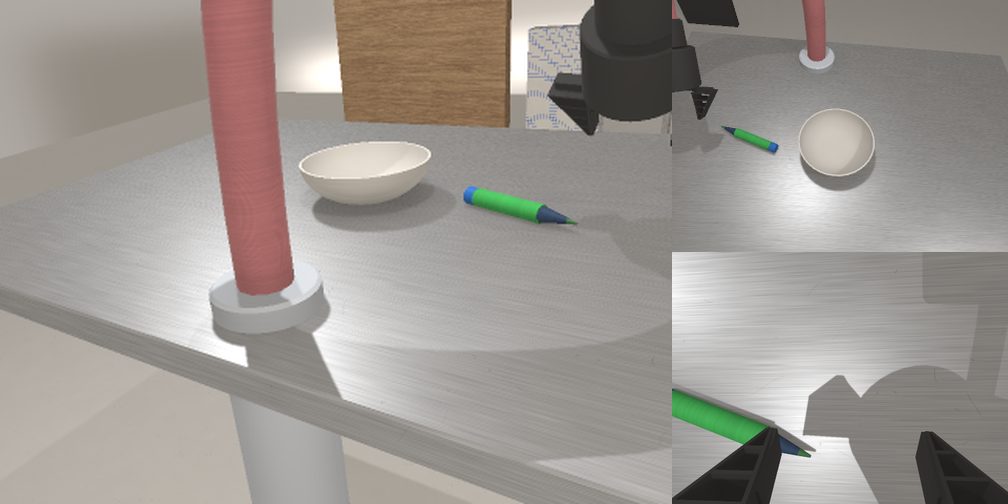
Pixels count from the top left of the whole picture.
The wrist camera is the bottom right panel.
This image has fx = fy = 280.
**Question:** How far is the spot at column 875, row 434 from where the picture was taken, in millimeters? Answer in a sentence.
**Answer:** The spot at column 875, row 434 lies at roughly 209 millimeters from the camera.

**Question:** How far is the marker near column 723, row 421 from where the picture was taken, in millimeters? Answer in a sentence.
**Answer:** The marker near column 723, row 421 lies at roughly 204 millimeters from the camera.

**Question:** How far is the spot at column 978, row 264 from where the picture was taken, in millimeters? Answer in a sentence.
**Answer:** The spot at column 978, row 264 lies at roughly 197 millimeters from the camera.

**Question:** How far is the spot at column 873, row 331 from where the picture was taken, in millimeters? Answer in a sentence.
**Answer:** The spot at column 873, row 331 lies at roughly 207 millimeters from the camera.

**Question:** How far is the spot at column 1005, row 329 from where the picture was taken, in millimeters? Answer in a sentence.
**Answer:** The spot at column 1005, row 329 lies at roughly 197 millimeters from the camera.

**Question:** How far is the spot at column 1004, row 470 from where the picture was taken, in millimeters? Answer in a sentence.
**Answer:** The spot at column 1004, row 470 lies at roughly 199 millimeters from the camera.

